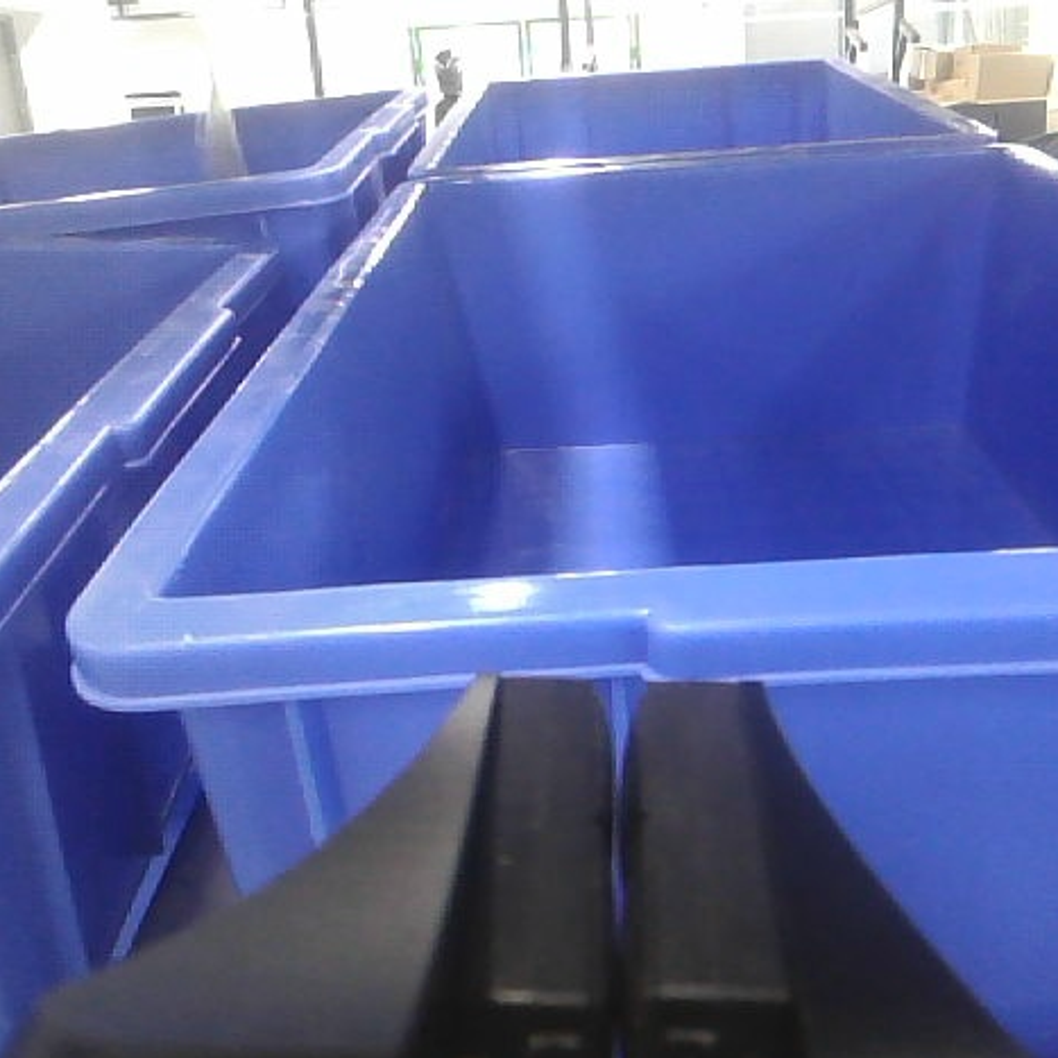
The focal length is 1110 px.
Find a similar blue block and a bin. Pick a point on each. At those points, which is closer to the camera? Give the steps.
Similar blue block: pixel (628, 114), depth ≈ 104.0 cm
Bin: pixel (55, 368), depth ≈ 53.9 cm
Compare the depths: 53.9 < 104.0
Closer to the camera: bin
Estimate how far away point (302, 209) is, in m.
0.534
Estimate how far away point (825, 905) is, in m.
0.079
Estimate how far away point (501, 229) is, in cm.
63.8
